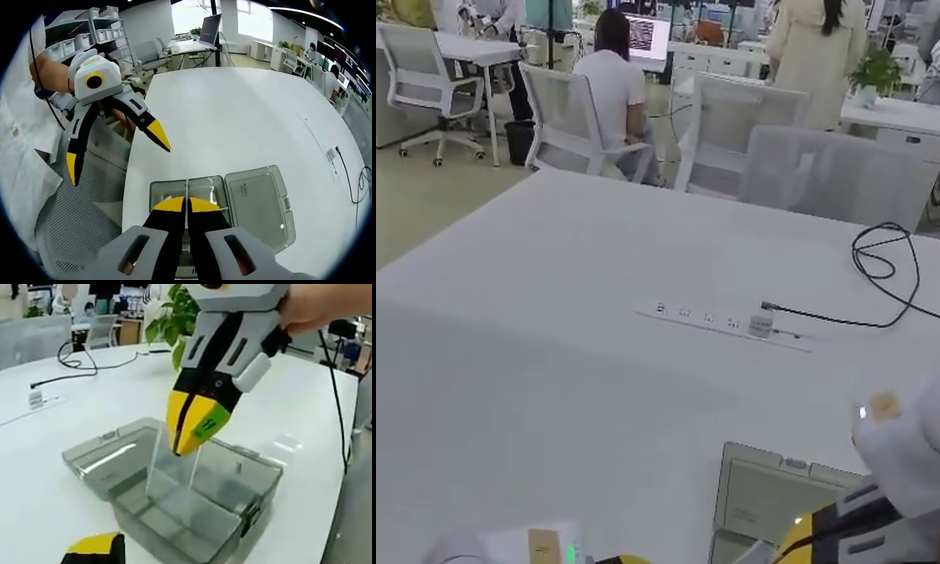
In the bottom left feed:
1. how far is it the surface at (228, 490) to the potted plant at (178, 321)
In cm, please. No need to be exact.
~57 cm
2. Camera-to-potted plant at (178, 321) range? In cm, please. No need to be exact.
~68 cm
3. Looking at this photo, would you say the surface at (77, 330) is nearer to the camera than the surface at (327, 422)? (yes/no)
No
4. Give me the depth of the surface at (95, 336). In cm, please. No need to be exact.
~270 cm
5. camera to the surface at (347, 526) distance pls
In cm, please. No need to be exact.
~21 cm
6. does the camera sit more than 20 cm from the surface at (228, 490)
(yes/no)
Yes
